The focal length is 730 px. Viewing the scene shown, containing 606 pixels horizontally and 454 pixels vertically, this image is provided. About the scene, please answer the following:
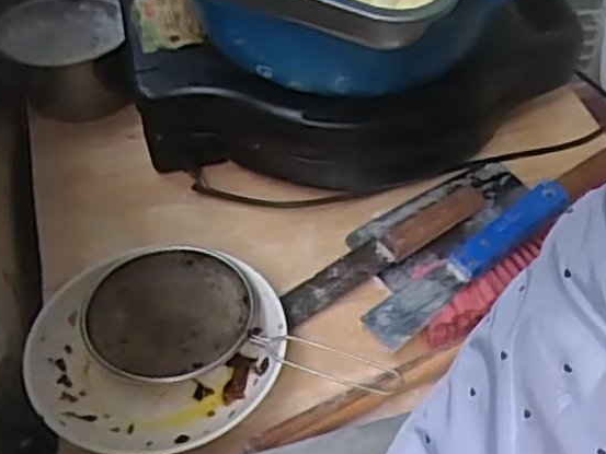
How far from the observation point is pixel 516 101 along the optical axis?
74.8 centimetres

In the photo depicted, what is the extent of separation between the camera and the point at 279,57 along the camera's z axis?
611 mm

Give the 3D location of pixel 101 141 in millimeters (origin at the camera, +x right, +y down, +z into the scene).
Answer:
(-203, -84, 811)

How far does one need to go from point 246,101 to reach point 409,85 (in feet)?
0.475

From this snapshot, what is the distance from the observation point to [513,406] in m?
0.311

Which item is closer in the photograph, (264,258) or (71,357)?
(71,357)

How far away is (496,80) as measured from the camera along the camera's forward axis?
70.1cm

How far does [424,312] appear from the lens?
604 millimetres

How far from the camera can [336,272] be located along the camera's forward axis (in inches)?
26.03

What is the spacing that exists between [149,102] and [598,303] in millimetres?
489

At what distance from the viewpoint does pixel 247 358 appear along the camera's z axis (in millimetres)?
601

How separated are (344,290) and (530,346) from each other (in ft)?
1.127

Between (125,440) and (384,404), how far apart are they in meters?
0.195

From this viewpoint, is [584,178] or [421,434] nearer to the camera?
[421,434]

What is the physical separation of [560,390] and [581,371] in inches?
0.51

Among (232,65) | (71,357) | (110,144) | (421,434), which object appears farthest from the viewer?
(110,144)

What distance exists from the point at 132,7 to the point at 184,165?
15.0cm

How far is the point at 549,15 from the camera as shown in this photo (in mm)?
707

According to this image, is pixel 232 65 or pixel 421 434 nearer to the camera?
pixel 421 434

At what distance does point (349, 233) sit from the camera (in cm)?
70.5

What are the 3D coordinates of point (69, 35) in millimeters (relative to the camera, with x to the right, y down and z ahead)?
(-243, -199, 858)

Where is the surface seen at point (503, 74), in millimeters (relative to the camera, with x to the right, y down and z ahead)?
(194, -145, 703)

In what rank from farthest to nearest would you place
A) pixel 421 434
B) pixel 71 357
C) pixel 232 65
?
pixel 232 65, pixel 71 357, pixel 421 434
